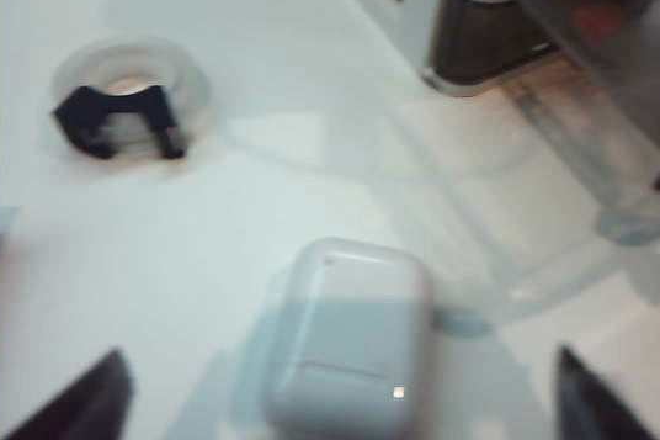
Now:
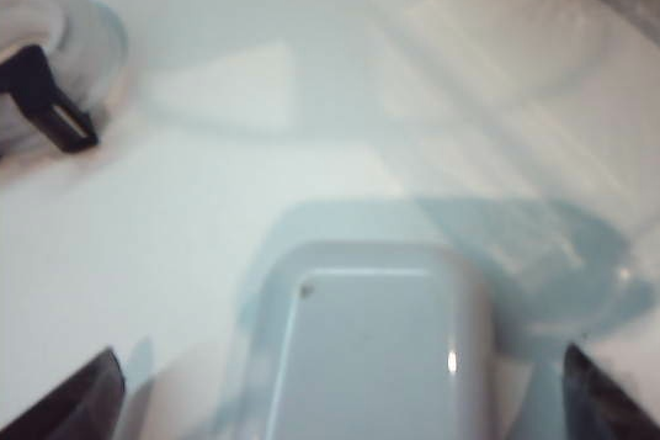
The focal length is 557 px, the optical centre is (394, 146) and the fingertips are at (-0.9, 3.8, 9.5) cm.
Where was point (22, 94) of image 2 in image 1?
[151, 115]
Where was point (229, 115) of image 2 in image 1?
[279, 152]
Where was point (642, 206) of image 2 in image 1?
[534, 256]
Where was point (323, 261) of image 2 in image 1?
[337, 248]
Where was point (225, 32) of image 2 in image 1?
[281, 97]
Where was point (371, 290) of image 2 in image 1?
[365, 267]
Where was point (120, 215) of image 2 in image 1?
[196, 205]
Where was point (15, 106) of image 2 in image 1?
[142, 122]
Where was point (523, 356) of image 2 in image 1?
[449, 332]
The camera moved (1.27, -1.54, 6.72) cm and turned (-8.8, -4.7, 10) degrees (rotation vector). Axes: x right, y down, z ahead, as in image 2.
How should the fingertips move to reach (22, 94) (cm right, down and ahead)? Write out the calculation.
Same point in image 1: (151, 115)
Lens distortion: small
Corrected for the turn = (151, 115) rotated by (8.8, 4.7, -10) degrees = (191, 69)
Parallax in x = 191 - 22 = 169 px
Pixels from centre = 191 - 394 = -203 px
Depth = (focal length × move right - pixels from centre × move ahead) / parallax = (557 × 1.27 - (-203) × 6.72) / 169 = (707.39 - (-1364.16)) / 169 = 2071.55 / 169 = 12.3 cm
Right of the camera = (x - centre x) × depth / focal length = (22 - 394) × 12.3 / 557 = -8.2 cm
Down from the camera = (y - centre y) × depth / focal length = (94 - 146) × 12.3 / 557 = -1.1 cm
Offset = (right, down, depth) - fingertips = (-8.2, -1.1, 12.3) - (-0.9, 3.8, 9.5) = (-7.3, -4.9, 2.8) cm
Is that point where the fingertips would close? no
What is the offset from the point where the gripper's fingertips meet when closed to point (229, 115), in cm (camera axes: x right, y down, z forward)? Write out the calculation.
Same point in image 1: (279, 152)
Lens distortion: small
Corrected for the turn = (279, 152) rotated by (8.8, 4.7, -10) degrees = (320, 83)
Parallax in x = 320 - 229 = 91 px
Pixels from centre = 320 - 394 = -74 px
Depth = (focal length × move right - pixels from centre × move ahead) / parallax = (557 × 1.27 - (-74) × 6.72) / 91 = (707.39 - (-497.28)) / 91 = 1204.67 / 91 = 13.2 cm
Right of the camera = (x - centre x) × depth / focal length = (229 - 394) × 13.2 / 557 = -3.9 cm
Down from the camera = (y - centre y) × depth / focal length = (115 - 146) × 13.2 / 557 = -0.7 cm
Offset = (right, down, depth) - fingertips = (-3.9, -0.7, 13.2) - (-0.9, 3.8, 9.5) = (-3.0, -4.5, 3.7) cm
Is that point where the fingertips would close? no
